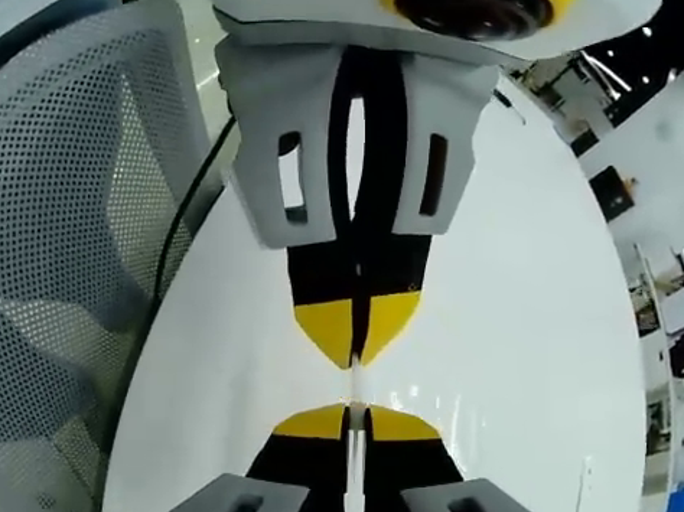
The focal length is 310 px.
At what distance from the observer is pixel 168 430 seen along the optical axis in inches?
5.65

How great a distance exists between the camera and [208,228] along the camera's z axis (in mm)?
217

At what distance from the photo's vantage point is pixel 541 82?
3.64 metres

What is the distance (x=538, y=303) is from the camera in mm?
373

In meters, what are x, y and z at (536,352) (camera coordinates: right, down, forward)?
(0.253, 0.127, 0.324)

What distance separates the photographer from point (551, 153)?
86.8 cm

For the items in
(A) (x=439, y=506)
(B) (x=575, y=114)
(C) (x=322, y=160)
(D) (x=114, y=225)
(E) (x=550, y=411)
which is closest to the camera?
(A) (x=439, y=506)

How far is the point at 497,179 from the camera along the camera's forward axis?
48.1cm

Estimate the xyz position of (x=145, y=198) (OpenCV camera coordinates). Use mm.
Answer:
(-142, -41, 182)

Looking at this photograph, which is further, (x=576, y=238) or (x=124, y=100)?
(x=576, y=238)

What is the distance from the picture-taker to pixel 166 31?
4.85 inches

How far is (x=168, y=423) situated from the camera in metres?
0.15

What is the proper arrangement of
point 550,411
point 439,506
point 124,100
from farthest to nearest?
1. point 550,411
2. point 124,100
3. point 439,506

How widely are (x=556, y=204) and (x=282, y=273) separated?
710 mm

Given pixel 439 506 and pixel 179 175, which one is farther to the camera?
pixel 179 175

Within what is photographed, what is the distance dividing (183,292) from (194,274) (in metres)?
0.01

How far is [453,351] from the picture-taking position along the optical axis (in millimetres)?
267

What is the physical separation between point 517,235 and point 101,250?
51.5cm

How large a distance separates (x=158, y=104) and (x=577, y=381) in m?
0.62

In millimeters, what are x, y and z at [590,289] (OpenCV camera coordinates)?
(563, 76, 516)

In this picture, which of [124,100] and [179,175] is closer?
[124,100]

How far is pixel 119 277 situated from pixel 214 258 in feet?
0.25

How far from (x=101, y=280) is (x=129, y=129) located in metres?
0.10
